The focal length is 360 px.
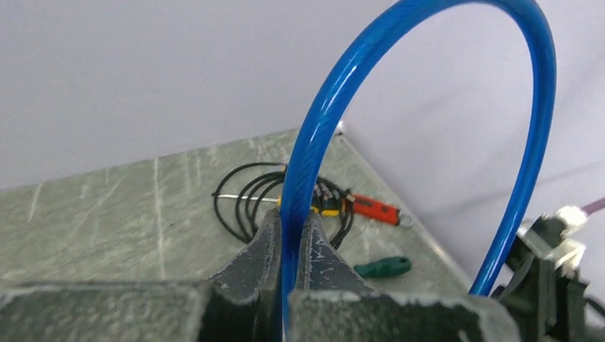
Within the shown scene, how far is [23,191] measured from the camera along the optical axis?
47.7 cm

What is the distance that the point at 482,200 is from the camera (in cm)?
54.4

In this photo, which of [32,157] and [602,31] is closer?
[602,31]

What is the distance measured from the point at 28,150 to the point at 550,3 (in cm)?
65.8

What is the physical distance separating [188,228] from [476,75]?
45.8 centimetres

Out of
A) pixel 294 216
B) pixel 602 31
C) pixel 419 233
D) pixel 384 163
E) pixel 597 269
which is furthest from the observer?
pixel 384 163

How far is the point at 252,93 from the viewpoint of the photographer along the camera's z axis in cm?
58.5

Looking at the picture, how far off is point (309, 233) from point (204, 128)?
50.6cm

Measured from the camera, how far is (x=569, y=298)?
0.219 metres

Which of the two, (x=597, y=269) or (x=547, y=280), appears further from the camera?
(x=597, y=269)

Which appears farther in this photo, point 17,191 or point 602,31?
point 17,191

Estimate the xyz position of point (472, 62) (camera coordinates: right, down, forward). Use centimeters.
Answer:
(24.3, -15.6, 50.7)

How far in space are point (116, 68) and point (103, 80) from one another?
0.070 ft

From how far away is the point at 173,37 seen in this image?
45.5cm

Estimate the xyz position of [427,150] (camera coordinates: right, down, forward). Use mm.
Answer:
(214, -35, 608)

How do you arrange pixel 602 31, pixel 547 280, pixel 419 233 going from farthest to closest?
pixel 419 233 > pixel 602 31 > pixel 547 280

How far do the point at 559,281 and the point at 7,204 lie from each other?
59.0cm

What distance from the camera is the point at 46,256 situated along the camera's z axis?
0.426 meters

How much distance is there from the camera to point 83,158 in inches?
19.87

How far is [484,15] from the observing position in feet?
1.566

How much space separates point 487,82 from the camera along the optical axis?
1.625 ft

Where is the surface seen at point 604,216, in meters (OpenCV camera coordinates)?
(0.362, 0.055, 0.415)

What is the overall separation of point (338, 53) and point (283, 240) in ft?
1.859
